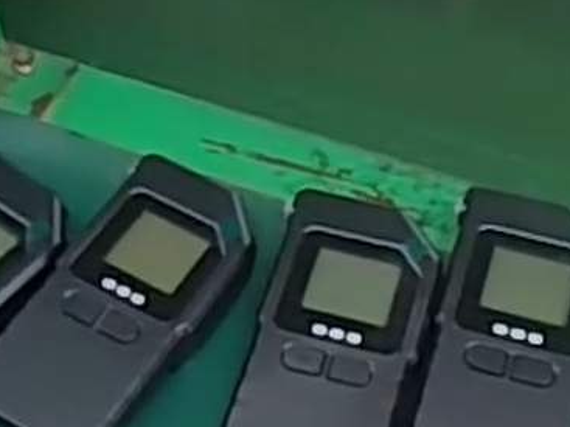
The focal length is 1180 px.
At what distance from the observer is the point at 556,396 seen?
386 mm

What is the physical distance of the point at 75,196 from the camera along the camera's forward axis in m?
0.45

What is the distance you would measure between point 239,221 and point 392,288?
0.208 feet

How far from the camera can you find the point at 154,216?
0.43 meters

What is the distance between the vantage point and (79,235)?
0.43 meters

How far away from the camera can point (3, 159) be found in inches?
18.24

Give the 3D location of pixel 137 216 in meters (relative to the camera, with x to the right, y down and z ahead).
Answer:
(-0.054, 0.001, 0.434)

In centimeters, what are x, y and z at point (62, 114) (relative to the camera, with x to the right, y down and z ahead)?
(-9.1, -4.1, 48.6)

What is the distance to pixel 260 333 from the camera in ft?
1.33

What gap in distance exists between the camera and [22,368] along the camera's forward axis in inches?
15.73

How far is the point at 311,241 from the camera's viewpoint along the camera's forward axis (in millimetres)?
423

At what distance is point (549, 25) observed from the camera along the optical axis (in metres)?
0.55

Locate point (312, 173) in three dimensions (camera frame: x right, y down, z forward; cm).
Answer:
(1.1, -1.6, 46.8)
